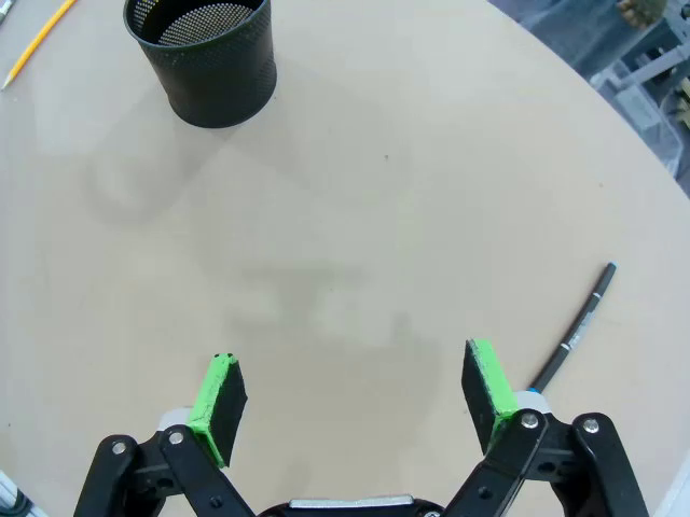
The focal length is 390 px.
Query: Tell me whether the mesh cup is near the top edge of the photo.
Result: Yes, it is.
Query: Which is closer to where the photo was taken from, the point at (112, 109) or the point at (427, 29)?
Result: The point at (112, 109)
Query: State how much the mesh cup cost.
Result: Can't tell from the photo.
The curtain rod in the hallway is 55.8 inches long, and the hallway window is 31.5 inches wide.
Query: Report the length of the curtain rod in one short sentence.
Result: The curtain rod is 55.8 inches long.
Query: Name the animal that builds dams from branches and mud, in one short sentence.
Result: Beavers build dams from branches and mud.
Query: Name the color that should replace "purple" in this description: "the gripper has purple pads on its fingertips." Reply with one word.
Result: Green
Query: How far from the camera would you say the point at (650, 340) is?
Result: 284 millimetres
